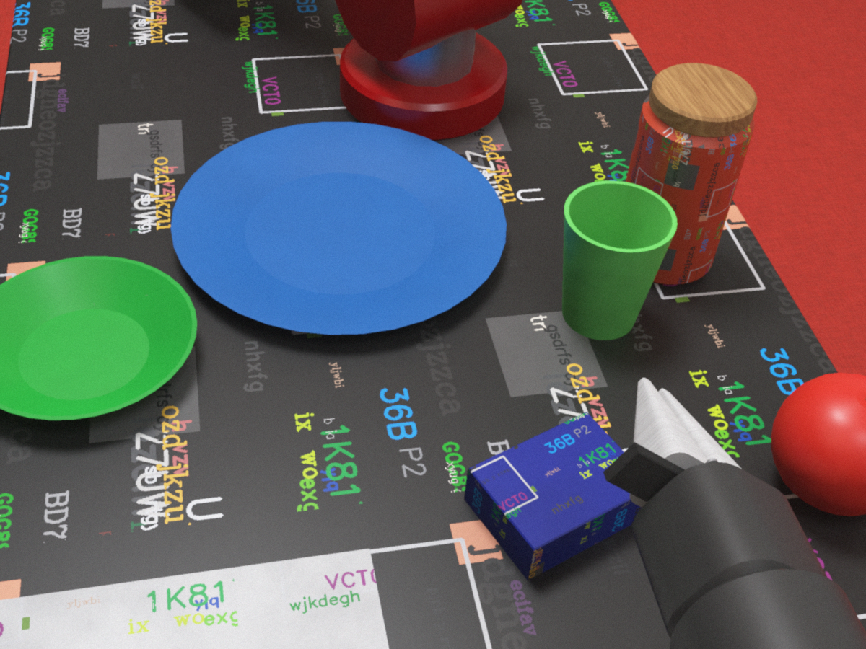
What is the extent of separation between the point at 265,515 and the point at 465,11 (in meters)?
0.423

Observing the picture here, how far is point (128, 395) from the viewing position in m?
0.670

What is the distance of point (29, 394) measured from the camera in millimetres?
677

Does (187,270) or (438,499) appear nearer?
(438,499)

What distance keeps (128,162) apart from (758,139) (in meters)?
1.421

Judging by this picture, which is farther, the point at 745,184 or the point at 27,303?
the point at 745,184

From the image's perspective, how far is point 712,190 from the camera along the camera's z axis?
2.385 feet

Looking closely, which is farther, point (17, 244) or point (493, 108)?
point (493, 108)

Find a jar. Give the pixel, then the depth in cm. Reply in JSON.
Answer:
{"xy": [693, 158], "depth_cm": 70.8}

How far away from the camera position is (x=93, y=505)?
2.067 feet

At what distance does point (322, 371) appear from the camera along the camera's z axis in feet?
2.340

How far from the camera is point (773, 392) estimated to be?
2.370 feet

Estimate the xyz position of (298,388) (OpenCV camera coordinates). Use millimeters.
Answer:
(-85, 40, 702)

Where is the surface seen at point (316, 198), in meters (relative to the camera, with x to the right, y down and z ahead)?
(-0.087, -0.094, 0.832)

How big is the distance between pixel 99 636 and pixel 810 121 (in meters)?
1.796

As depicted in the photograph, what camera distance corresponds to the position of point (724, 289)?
792 millimetres

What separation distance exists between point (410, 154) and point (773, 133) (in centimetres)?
133.3

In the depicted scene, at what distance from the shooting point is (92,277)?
2.431 ft
